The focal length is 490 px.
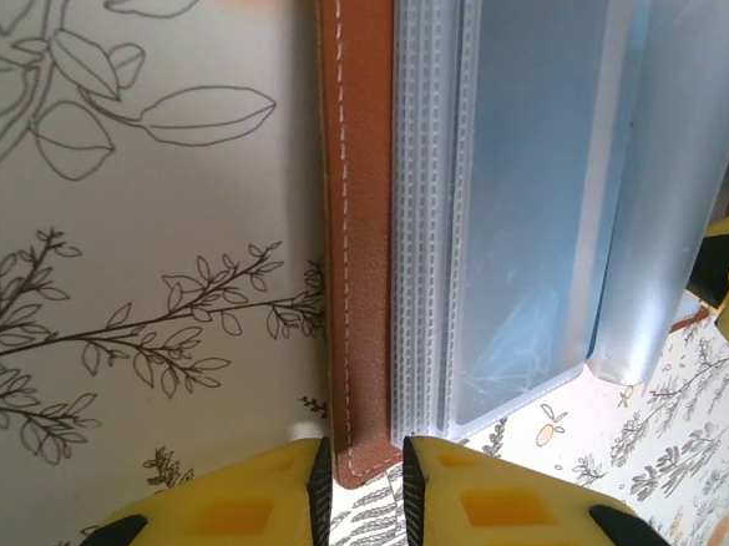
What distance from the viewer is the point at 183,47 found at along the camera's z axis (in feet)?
0.224

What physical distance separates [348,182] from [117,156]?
1.35 inches

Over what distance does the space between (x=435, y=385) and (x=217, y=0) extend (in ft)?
0.250

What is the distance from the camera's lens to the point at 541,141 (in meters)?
0.095

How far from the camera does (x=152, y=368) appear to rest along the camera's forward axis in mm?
77

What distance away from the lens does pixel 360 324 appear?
89mm

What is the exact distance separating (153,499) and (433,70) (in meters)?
0.076

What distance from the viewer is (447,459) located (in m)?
0.078

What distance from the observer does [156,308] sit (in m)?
0.075

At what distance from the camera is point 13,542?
0.072 metres

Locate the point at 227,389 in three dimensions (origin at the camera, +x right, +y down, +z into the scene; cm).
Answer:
(-2.5, 2.1, 8.6)

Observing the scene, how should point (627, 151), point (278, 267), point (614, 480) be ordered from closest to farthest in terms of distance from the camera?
point (278, 267) → point (627, 151) → point (614, 480)

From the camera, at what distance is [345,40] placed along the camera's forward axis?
7.3 centimetres

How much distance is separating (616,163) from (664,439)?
16.9 cm

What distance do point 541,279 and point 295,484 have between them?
6.8cm

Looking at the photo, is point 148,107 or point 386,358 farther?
point 386,358

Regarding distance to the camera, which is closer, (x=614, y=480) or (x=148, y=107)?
(x=148, y=107)

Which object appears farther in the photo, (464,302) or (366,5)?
(464,302)

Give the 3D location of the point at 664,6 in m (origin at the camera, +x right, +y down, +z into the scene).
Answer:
(0.066, -0.058, 0.107)

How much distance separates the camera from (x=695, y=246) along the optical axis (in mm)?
131

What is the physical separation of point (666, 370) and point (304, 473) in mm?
186

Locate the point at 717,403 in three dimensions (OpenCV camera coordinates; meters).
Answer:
(0.186, 0.069, 0.255)

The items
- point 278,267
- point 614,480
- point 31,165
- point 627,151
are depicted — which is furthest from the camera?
point 614,480
